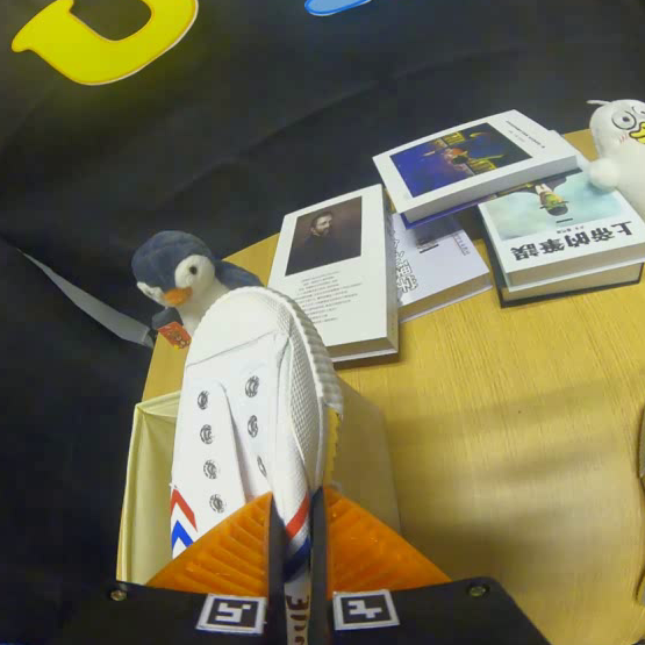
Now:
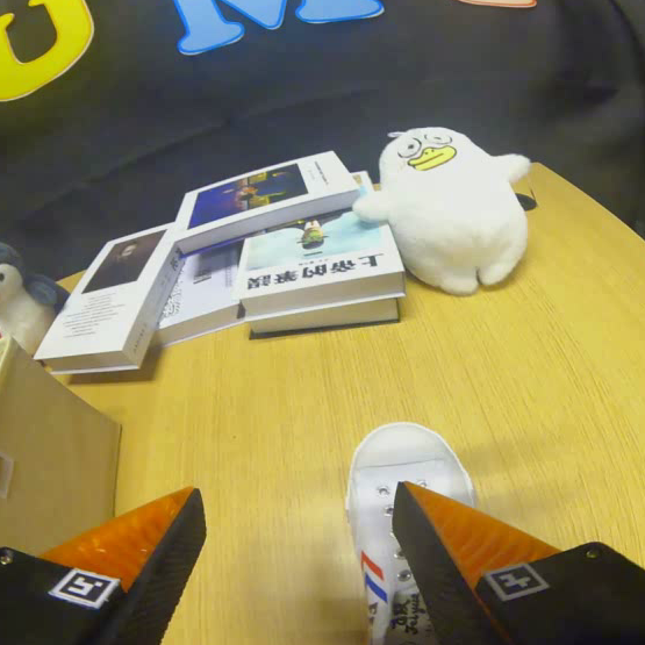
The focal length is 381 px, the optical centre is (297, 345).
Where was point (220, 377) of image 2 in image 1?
[489, 350]
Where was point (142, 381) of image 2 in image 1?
[392, 363]
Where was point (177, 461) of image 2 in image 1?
[460, 441]
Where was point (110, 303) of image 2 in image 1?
[339, 284]
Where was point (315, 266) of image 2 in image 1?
[575, 234]
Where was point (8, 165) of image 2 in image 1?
[129, 150]
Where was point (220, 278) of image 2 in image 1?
[450, 245]
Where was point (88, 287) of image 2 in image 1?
[291, 268]
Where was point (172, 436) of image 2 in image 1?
[454, 417]
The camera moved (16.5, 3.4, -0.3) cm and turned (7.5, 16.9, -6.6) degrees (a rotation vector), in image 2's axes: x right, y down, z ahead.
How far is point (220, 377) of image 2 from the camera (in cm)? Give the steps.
Same point in image 1: (489, 350)
Lens distortion: too large to triangulate
Depth ≈ 40.4 cm
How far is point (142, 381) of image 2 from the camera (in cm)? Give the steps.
Same point in image 1: (392, 363)
Lens distortion: too large to triangulate
Depth ≈ 43.6 cm
